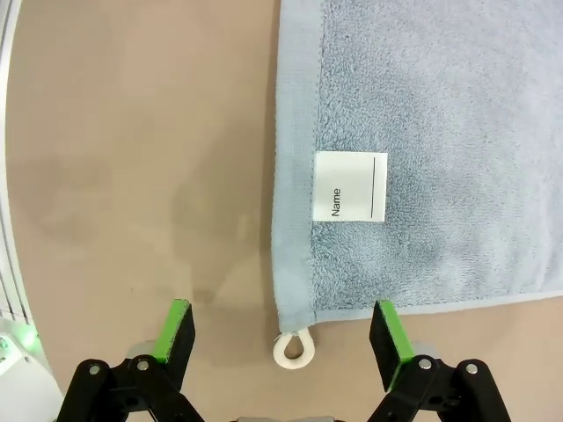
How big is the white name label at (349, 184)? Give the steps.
Physical span ≈ 3.2 cm
Opposite edges: (348, 221), (350, 151)
Span in pixels = √((350 − 348)² + (221 − 151)²) = 70 px
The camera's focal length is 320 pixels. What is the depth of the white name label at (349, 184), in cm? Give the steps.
Distance from the camera = focal length × physical span ÷ span in pixels = 320 × 3.2 ÷ 70 = 14.6 cm
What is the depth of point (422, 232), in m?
0.148
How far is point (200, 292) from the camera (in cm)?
15.3
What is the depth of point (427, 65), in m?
0.126
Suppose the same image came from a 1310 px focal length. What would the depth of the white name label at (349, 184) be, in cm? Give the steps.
Distance from the camera = focal length × physical span ÷ span in pixels = 1310 × 3.2 ÷ 70 = 59.9 cm
